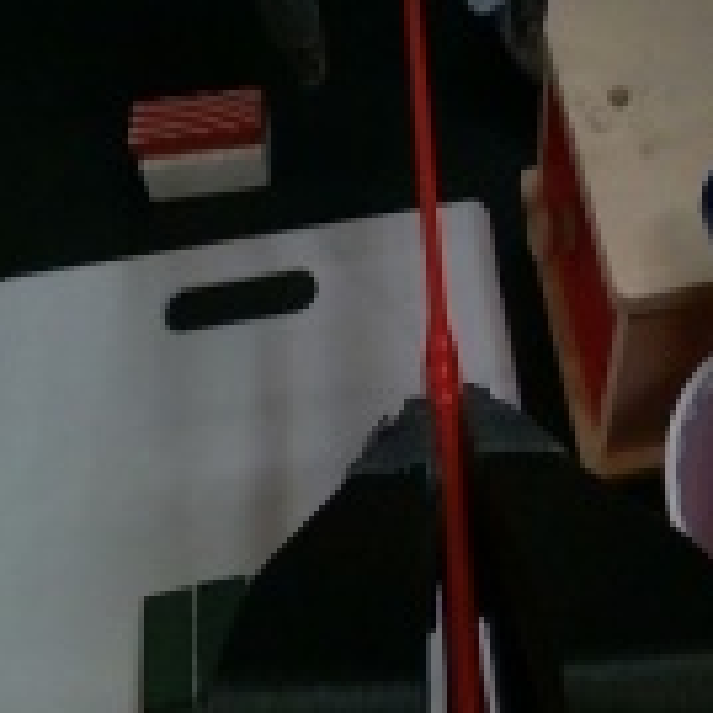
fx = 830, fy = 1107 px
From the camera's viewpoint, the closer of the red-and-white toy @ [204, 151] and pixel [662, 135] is pixel [662, 135].
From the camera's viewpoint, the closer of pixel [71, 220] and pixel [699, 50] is pixel [699, 50].
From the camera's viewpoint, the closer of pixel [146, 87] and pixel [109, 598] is pixel [109, 598].
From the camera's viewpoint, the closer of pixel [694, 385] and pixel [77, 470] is pixel [694, 385].
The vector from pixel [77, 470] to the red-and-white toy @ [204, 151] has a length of 15.0 cm.
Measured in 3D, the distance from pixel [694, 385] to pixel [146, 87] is 38.4 cm.
